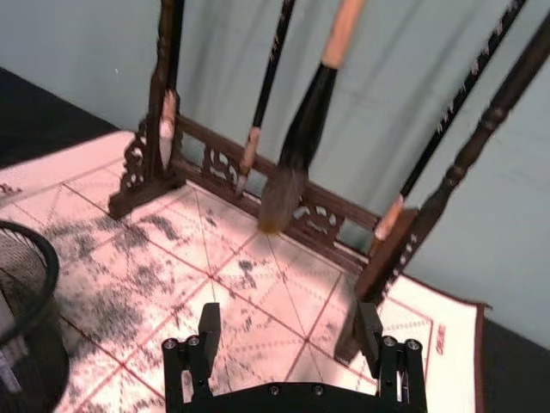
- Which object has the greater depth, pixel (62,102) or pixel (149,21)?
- pixel (62,102)
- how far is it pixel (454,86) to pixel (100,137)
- 411 millimeters
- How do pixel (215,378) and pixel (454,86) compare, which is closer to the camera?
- pixel (215,378)
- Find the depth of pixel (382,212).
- 367 millimeters
